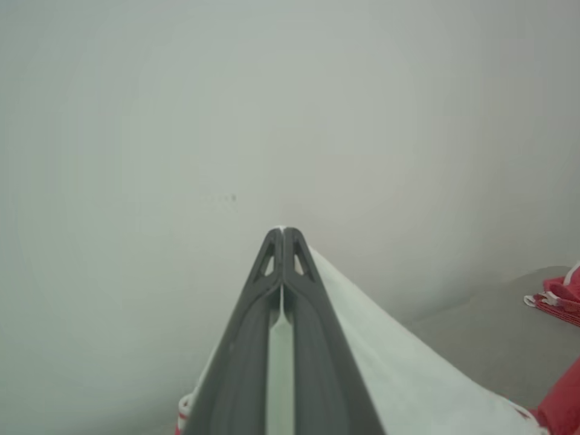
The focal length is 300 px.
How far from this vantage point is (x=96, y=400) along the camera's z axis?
0.46 meters

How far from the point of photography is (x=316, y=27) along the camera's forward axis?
1.386 feet

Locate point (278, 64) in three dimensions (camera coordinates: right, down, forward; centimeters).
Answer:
(-1.7, -22.1, 41.8)

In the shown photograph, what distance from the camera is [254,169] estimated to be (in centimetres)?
44.9

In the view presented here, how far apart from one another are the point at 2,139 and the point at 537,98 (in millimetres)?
957

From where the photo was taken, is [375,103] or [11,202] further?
[375,103]

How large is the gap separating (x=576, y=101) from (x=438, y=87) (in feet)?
1.48

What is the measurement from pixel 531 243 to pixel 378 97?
62.2 cm

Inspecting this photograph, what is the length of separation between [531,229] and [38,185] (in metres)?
1.03

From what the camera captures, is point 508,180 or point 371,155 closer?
point 371,155

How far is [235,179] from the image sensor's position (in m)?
0.44

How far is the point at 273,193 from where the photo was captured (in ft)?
1.55

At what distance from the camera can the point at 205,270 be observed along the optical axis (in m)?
0.47

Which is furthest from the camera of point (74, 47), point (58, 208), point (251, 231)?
point (251, 231)

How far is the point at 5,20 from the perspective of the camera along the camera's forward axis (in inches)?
11.49

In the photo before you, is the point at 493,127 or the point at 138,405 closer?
the point at 138,405

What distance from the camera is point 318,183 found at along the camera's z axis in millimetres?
496

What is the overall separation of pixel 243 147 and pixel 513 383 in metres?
0.49

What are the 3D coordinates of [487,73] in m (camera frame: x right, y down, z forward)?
(0.384, -0.280, 0.566)

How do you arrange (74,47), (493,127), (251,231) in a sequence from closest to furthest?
(74,47)
(251,231)
(493,127)

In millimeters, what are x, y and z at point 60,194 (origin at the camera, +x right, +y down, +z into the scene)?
(-299, -30, 363)

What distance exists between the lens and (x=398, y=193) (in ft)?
1.85

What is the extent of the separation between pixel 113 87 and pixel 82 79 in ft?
0.12
